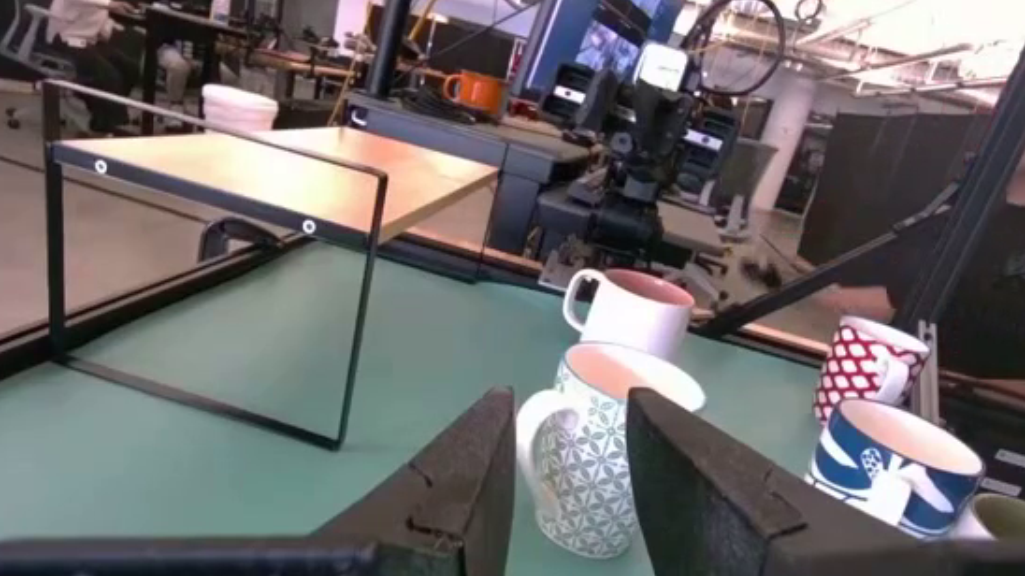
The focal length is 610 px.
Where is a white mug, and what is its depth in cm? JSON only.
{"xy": [573, 459], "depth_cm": 33.0}
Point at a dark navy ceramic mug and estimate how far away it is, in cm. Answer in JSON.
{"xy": [893, 466], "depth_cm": 33.5}
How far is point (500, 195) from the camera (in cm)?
118.2
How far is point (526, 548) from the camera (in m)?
0.344
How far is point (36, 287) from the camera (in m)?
2.130
